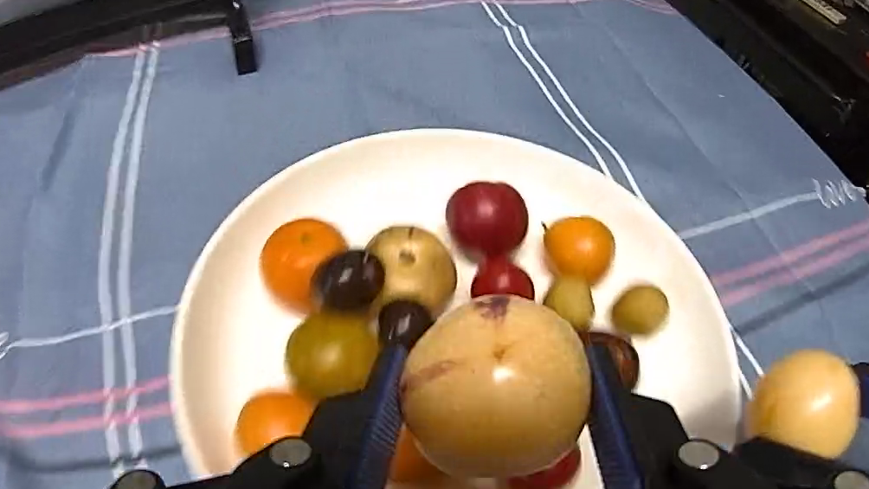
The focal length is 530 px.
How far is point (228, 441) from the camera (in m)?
0.180
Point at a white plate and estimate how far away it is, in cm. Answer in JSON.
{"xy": [364, 185], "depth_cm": 28.3}
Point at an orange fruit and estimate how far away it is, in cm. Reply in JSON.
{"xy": [298, 247], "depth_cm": 22.5}
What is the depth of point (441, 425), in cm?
9.8
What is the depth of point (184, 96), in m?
0.342
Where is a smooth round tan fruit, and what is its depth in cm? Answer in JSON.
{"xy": [494, 384], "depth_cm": 9.7}
